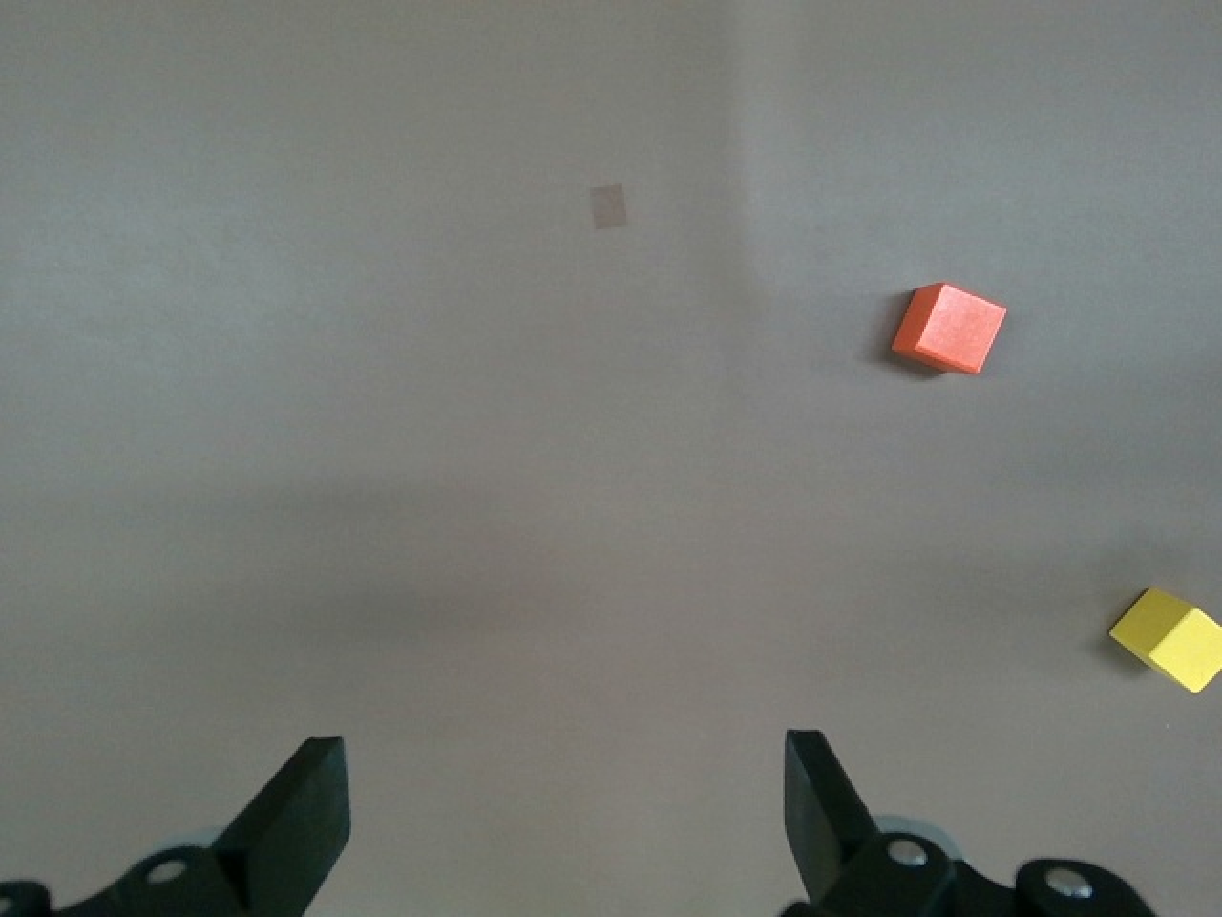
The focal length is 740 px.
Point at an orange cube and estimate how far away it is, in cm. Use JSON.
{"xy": [948, 329], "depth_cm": 49.9}
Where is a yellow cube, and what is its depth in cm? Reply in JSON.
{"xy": [1165, 629], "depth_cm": 54.0}
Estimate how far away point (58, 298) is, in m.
0.548
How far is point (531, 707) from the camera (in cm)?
59.4
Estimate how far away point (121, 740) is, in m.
0.602
